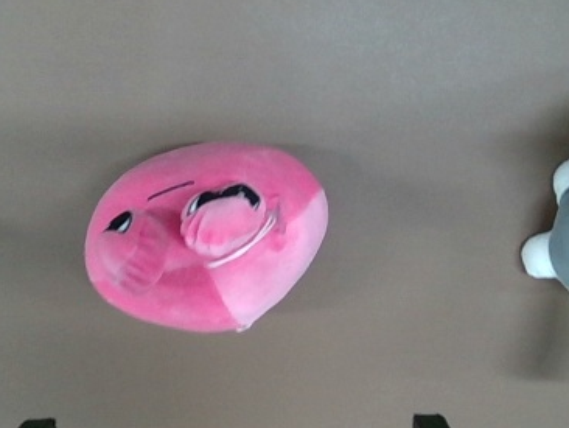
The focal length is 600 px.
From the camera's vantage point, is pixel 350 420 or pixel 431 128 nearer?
pixel 431 128

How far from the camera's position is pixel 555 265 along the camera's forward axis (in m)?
0.51

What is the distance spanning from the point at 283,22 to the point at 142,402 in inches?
14.99

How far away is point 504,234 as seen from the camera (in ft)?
1.80

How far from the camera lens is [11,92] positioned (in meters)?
0.52

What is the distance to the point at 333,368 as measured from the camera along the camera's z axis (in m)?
0.58

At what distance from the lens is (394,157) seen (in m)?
0.53

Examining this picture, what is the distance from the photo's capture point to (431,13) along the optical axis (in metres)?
0.50

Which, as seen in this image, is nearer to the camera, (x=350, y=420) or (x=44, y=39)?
(x=44, y=39)

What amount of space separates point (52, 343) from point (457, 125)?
0.43m

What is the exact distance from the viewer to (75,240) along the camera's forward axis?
1.805 ft

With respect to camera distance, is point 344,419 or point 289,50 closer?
point 289,50

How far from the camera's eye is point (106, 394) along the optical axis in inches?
23.03

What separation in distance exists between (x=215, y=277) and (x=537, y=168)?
311 millimetres

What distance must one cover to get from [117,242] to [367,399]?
33.9 cm

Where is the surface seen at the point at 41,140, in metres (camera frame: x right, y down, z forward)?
(-0.216, -0.065, 0.529)

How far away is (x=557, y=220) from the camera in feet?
1.67

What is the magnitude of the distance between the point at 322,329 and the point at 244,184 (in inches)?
9.42

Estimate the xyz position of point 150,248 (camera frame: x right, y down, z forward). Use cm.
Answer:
(-8.1, 2.1, 36.1)

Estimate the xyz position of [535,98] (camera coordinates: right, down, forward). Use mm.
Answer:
(217, -99, 520)

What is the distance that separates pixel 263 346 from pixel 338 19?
304 millimetres
